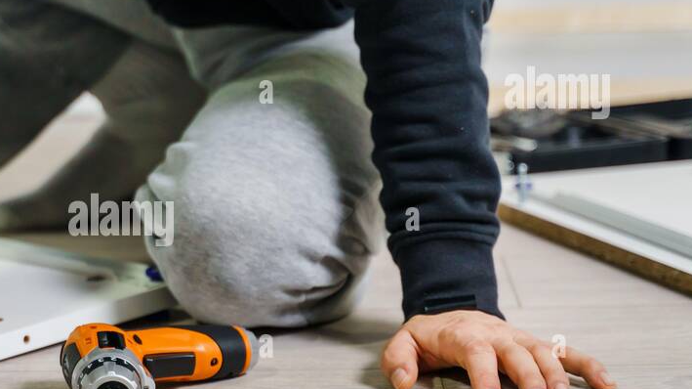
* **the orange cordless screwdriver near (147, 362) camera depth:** 68 inches
